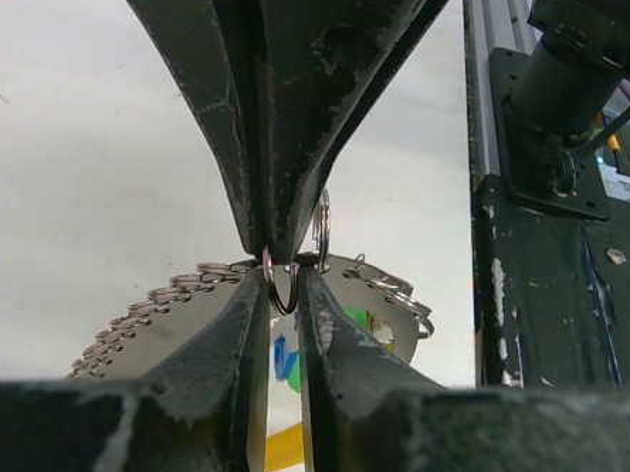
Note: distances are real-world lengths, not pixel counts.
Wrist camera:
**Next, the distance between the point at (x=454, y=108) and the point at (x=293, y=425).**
29.3 centimeters

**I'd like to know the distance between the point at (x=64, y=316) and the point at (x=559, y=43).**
34.1 centimeters

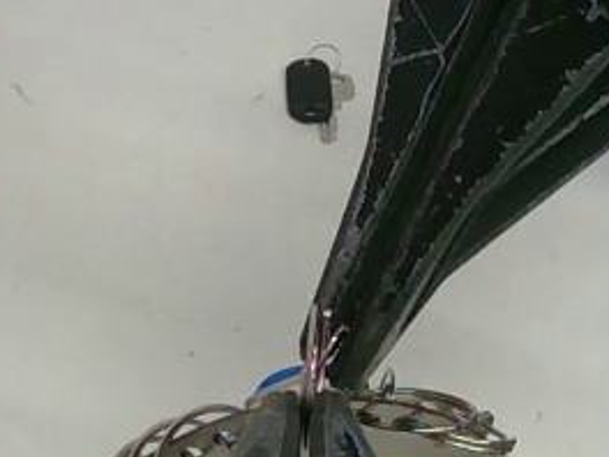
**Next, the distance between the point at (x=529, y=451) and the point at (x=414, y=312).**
18.5 centimeters

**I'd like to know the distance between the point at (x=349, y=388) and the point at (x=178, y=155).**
26.9 centimeters

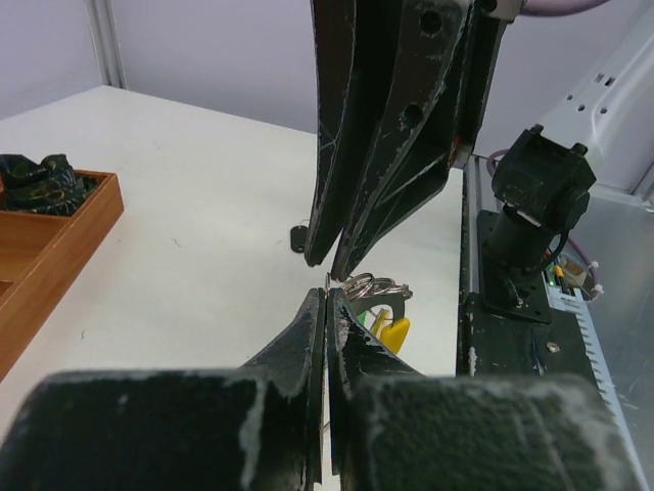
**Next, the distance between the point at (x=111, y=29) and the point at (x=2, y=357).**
70.6 centimeters

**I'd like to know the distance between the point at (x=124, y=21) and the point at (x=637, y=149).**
93.3 centimeters

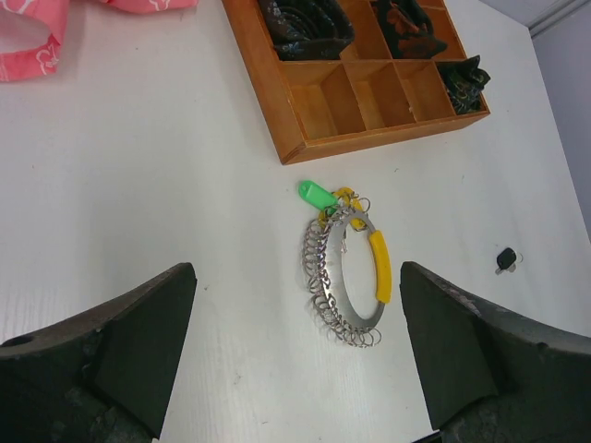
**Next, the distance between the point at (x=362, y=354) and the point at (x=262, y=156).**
22.6 centimeters

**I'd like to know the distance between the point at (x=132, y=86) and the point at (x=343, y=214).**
23.4 centimeters

